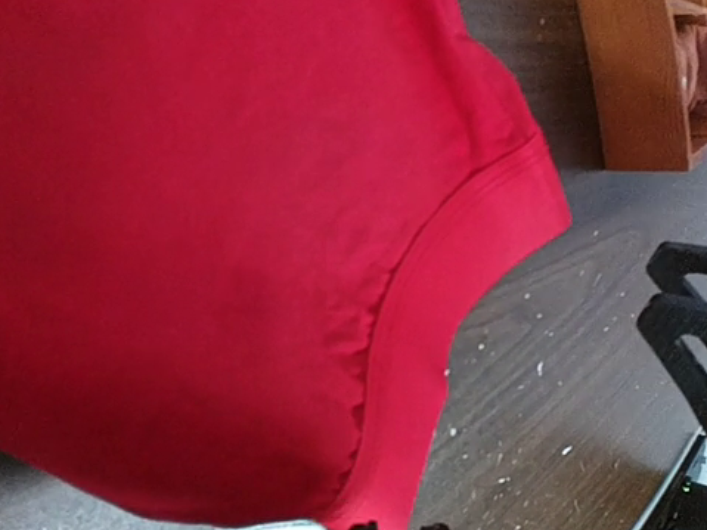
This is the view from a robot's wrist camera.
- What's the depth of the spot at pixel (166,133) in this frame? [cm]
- Estimated at 10.3 cm.
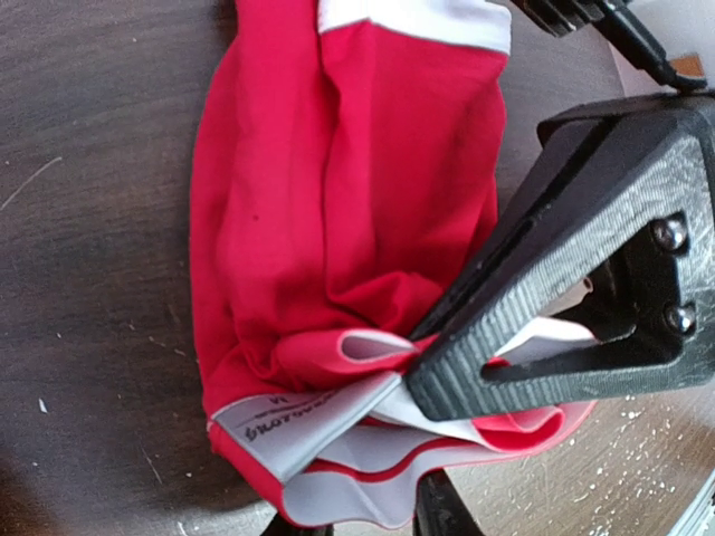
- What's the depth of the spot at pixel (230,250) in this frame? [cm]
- Estimated at 8.7 cm.
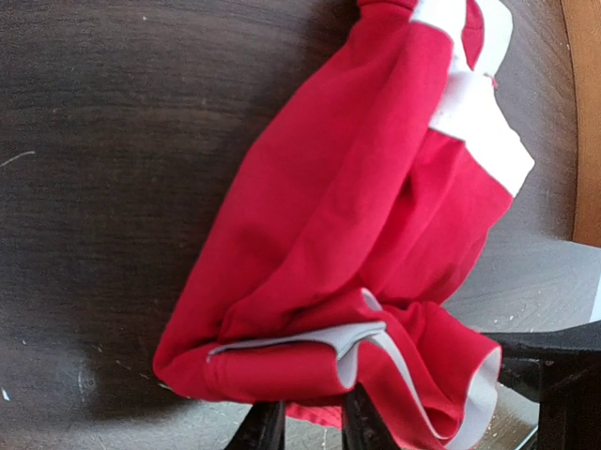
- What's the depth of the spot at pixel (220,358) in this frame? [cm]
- Estimated at 7.7 cm.
